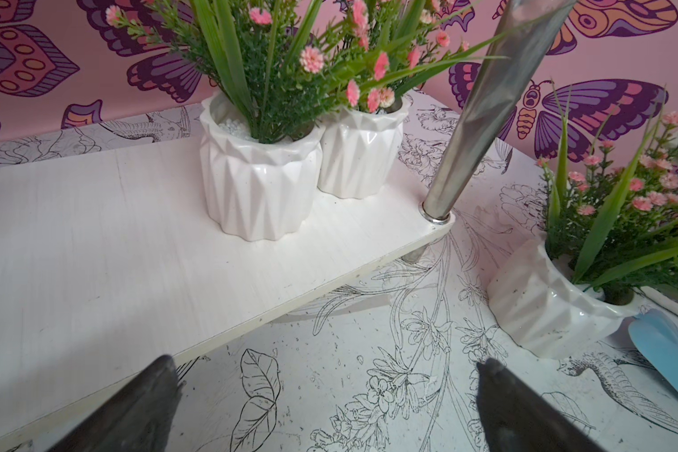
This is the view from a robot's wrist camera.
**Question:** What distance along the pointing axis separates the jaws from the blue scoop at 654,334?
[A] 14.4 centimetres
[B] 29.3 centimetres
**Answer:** A

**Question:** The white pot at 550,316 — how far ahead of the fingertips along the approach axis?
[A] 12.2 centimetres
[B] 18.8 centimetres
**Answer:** A

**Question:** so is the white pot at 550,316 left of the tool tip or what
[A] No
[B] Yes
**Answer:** A

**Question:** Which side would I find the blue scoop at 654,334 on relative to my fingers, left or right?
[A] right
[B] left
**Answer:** A

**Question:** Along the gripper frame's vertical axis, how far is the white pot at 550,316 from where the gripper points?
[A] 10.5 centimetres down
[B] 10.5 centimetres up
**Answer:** A

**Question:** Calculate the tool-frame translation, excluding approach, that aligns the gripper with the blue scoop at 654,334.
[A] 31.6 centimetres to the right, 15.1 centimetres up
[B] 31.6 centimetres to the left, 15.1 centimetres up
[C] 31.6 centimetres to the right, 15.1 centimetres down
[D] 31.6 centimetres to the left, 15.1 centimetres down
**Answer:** C

